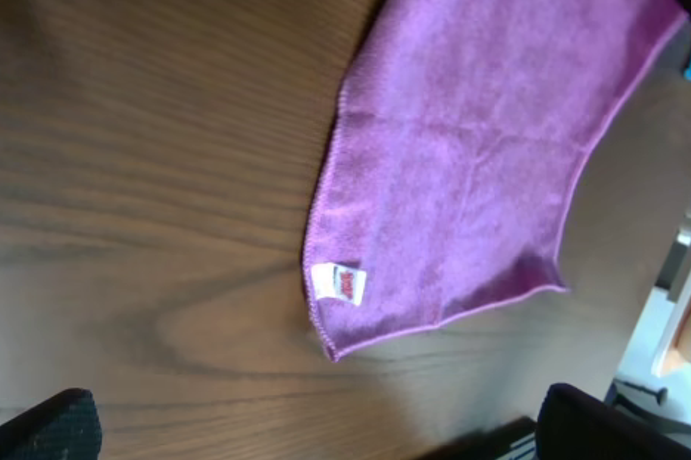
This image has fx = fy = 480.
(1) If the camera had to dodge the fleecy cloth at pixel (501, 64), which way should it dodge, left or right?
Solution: left
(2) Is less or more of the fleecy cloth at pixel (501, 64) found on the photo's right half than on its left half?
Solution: more
